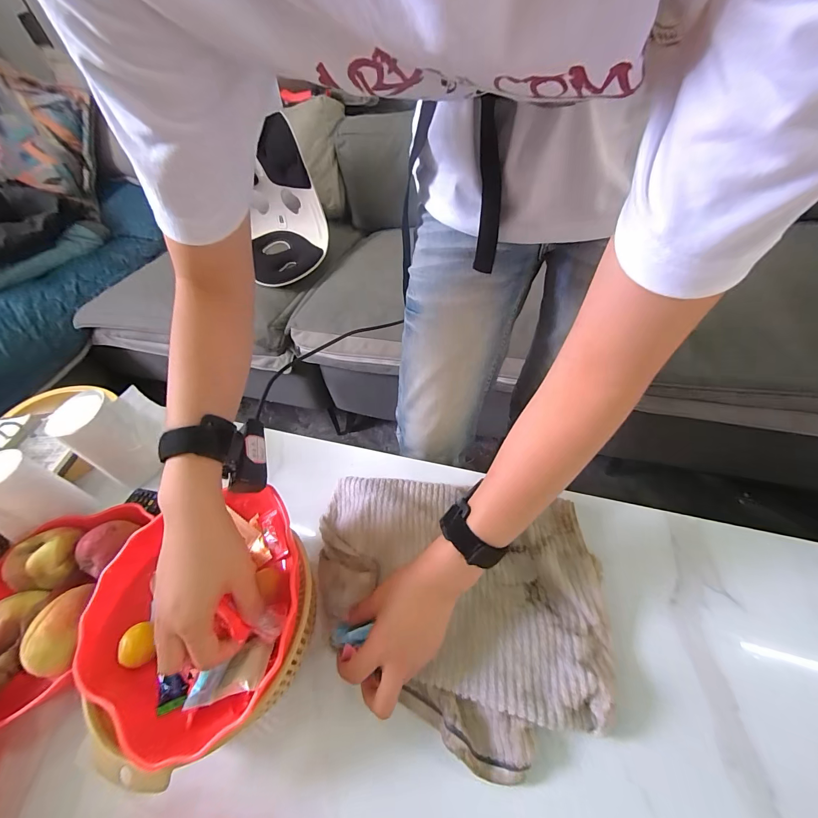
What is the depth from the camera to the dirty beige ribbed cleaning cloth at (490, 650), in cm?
36.4
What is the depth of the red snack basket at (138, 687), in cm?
31.7
